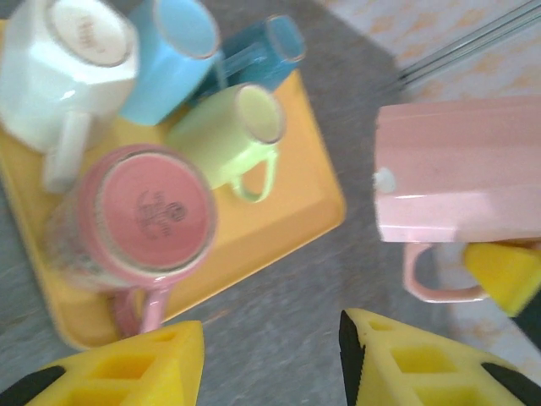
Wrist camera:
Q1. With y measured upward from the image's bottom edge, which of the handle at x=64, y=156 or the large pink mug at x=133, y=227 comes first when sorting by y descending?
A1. the handle

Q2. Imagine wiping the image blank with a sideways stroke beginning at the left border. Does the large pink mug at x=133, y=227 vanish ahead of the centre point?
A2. yes

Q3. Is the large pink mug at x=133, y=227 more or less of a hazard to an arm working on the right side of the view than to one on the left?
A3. less

